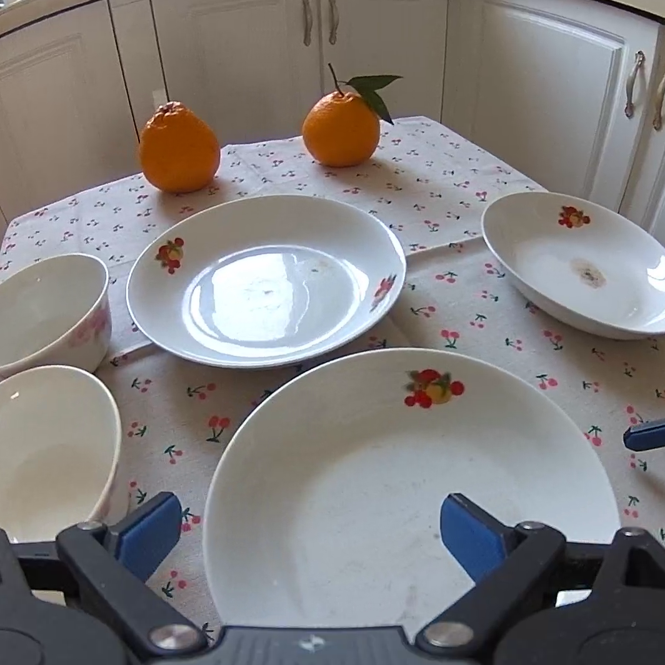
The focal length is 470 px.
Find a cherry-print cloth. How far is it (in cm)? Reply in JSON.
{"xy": [429, 185], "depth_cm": 42.4}
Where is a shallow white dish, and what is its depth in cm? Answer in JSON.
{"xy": [585, 264], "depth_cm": 32.9}
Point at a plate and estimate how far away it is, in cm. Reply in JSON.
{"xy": [270, 280], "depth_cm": 32.7}
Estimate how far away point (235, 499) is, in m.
0.193
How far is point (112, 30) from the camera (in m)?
0.692
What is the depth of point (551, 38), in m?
0.680
